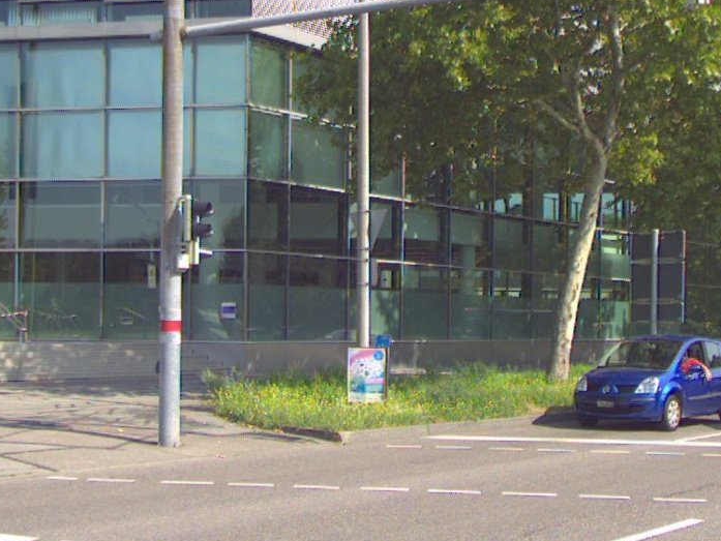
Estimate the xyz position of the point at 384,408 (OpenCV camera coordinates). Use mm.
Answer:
(337, 2047, 15687)

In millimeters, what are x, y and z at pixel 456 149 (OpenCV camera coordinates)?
(2243, -2760, 24683)

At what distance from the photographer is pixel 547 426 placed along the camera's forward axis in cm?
1626

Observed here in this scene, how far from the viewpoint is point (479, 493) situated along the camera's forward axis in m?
9.57

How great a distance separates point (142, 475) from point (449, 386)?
7840mm

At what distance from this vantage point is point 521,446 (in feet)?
44.4

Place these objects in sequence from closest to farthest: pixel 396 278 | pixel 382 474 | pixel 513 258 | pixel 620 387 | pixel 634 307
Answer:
1. pixel 382 474
2. pixel 620 387
3. pixel 634 307
4. pixel 396 278
5. pixel 513 258

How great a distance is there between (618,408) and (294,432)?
5898 millimetres

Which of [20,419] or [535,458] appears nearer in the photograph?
[535,458]

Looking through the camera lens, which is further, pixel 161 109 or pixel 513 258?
pixel 513 258

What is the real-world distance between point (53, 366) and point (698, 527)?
1850 cm

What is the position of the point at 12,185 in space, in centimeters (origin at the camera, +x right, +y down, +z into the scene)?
(-1015, -237, 2906)

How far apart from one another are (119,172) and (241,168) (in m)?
3.56

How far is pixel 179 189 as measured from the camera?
13.2 m

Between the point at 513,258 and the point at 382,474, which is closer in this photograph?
the point at 382,474

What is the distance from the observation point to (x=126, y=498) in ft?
29.0

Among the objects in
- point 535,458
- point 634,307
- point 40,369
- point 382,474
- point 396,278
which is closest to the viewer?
point 382,474

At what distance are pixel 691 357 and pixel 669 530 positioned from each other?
10.8m

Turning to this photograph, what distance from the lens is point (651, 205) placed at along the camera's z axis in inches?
1220

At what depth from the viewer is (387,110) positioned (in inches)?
821

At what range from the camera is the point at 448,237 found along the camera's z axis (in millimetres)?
47690

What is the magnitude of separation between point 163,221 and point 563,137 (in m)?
15.4

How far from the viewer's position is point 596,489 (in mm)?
9919
